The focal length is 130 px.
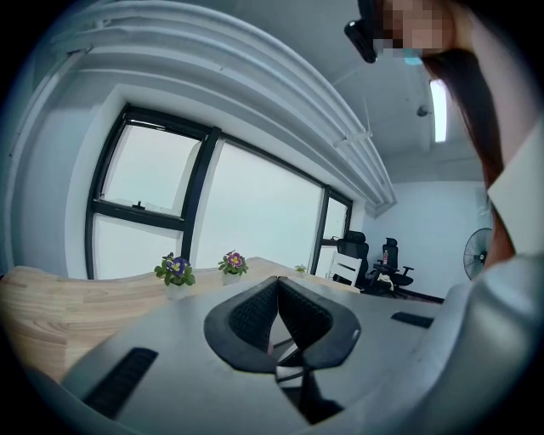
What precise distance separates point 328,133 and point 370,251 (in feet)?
9.51

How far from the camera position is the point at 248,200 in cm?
130.0

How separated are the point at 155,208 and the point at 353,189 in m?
2.53

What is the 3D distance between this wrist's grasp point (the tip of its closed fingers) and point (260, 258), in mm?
961

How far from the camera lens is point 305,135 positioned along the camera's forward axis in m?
1.22

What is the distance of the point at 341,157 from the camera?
1.44 metres

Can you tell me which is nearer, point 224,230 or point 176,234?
point 176,234

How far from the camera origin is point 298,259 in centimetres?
175.3

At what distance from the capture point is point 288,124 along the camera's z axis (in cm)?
109.4

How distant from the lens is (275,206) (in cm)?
148.4

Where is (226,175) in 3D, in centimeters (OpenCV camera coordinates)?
(-45.4, -38.7, 115.9)

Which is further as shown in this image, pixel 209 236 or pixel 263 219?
pixel 263 219

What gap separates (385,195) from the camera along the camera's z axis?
214.6 centimetres

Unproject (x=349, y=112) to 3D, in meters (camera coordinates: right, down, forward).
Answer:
(0.609, -0.830, 0.774)

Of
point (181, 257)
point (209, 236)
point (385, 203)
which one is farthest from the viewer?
point (385, 203)

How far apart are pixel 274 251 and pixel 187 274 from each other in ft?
4.14

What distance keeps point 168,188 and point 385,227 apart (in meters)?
3.87

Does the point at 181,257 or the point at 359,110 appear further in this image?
the point at 359,110

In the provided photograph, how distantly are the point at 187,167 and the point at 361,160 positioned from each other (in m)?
1.90

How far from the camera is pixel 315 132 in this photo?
1116 mm

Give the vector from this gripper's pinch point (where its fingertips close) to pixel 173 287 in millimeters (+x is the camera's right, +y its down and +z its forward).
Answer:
(-306, 162, 185)

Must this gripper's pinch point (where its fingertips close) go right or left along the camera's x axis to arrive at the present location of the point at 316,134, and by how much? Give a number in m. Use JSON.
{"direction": "right", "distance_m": 0.439}

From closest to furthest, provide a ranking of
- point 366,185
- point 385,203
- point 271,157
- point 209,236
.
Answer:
point 209,236 → point 271,157 → point 366,185 → point 385,203

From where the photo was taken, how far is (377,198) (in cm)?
240.1

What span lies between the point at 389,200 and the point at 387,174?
1.27m

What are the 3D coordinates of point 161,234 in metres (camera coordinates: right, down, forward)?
(-0.926, 0.159, 0.848)

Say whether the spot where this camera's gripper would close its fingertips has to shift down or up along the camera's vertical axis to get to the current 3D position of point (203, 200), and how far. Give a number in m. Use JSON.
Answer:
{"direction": "up", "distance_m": 0.192}
